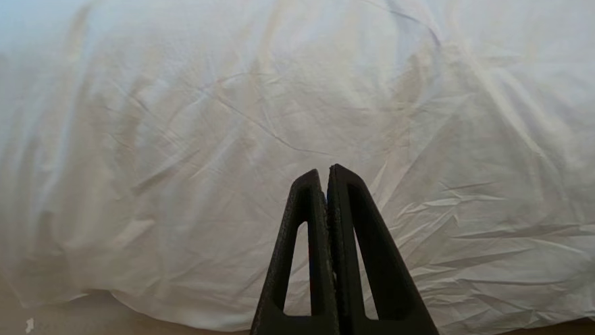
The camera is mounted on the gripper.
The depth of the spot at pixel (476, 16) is 43.0 centimeters.
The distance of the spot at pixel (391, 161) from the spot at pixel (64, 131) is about 34.1 centimeters.
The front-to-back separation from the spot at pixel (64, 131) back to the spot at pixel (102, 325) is 34.1 centimeters.
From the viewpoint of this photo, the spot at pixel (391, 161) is 44.1 centimeters away.
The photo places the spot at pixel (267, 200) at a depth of 46.0 centimeters.
